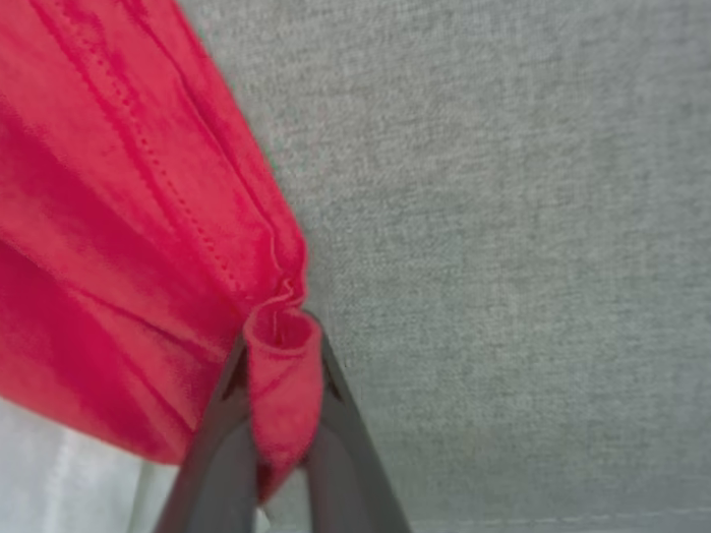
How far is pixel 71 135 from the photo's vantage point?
0.09 m

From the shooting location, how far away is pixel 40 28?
8.8 centimetres

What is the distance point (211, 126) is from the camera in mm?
96

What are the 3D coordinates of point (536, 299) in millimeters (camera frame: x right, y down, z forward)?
(36, 7, 109)

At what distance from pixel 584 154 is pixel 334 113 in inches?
1.87

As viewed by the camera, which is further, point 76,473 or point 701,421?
point 701,421

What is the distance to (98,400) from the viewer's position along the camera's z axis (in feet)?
0.32

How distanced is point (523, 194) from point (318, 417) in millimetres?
60

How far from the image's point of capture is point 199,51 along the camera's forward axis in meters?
0.09

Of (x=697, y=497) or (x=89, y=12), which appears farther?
(x=697, y=497)

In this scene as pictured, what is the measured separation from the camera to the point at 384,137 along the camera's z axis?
100 millimetres

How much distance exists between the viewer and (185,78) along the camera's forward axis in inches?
3.68

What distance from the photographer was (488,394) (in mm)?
114

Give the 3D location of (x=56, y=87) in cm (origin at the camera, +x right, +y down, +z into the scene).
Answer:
(-5.8, -3.5, 9.0)

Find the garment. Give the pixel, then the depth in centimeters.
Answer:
(18, 165), 9.1 centimeters

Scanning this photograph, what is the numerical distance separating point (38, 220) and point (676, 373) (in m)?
0.13

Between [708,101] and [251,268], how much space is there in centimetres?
8.9
